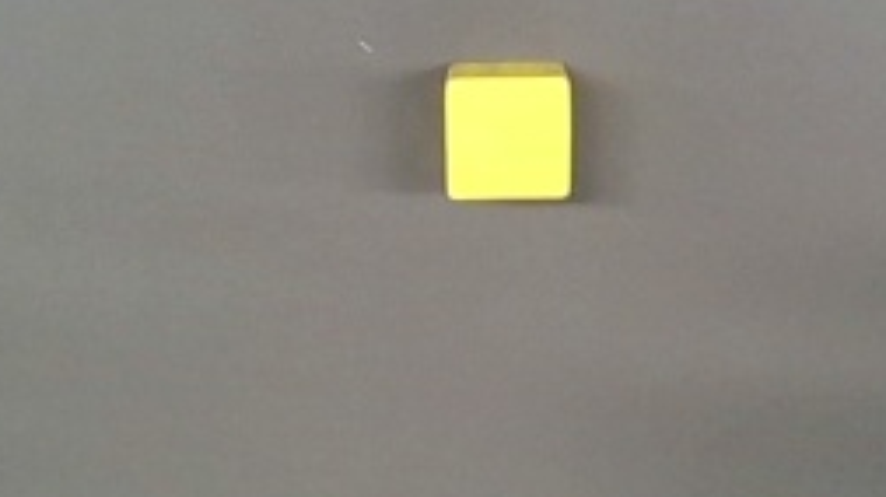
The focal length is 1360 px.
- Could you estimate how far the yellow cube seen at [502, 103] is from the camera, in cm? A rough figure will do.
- 54 cm
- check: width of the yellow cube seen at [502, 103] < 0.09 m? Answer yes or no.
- yes
